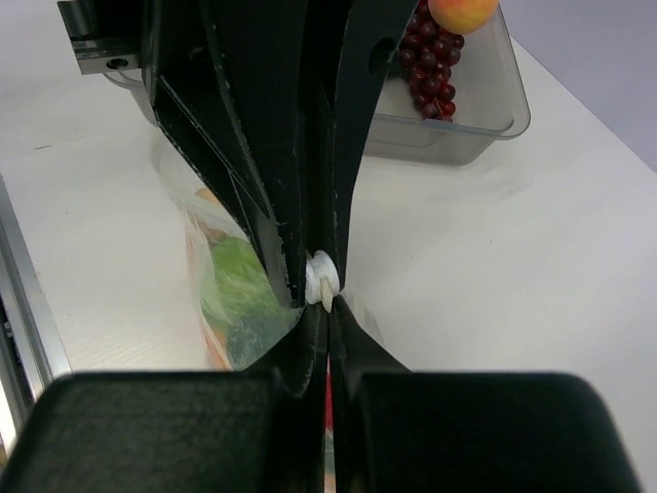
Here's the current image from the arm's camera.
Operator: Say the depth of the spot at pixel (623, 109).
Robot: Close to 53.8cm.
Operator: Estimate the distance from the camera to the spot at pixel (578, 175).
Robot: Somewhere near 51.1cm.
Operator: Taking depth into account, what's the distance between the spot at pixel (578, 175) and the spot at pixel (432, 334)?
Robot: It's about 31.0cm.
